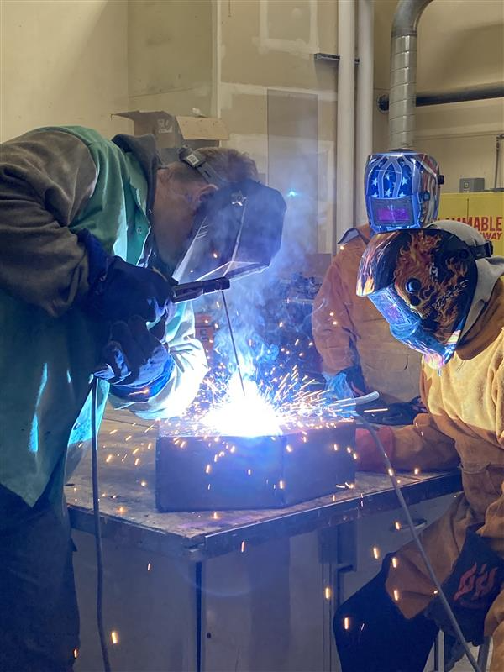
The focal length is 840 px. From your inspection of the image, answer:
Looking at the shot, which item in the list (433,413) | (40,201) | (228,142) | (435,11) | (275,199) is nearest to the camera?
(40,201)

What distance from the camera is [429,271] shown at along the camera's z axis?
2.06 meters

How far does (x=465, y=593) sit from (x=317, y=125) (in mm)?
4266

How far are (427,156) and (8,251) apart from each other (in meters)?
1.93

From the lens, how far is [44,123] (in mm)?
5023

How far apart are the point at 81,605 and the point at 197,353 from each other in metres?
0.73

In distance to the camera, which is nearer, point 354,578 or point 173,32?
point 354,578

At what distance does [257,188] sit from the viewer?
1974 millimetres

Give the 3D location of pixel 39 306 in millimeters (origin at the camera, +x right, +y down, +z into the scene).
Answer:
(-405, -57, 1597)

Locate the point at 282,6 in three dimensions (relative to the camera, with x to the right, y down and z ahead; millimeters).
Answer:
(202, -2171, 5527)

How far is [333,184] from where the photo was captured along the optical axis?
19.3 feet

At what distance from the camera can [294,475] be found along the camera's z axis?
193cm

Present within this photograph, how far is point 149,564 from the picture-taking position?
2062 mm

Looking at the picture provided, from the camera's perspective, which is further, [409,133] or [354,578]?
[409,133]

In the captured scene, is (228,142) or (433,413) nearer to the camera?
(433,413)

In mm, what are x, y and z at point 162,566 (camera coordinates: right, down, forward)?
(-218, 561, 2041)

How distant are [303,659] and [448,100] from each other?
186 inches

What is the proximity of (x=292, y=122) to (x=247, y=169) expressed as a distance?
3.80 m

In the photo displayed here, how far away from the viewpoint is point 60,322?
1.72 metres

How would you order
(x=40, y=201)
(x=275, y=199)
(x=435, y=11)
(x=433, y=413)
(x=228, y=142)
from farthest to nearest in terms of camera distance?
(x=435, y=11) > (x=228, y=142) > (x=433, y=413) > (x=275, y=199) > (x=40, y=201)

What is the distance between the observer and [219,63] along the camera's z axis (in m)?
5.21

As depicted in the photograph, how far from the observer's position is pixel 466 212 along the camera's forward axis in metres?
5.47

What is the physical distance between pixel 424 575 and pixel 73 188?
4.58 feet
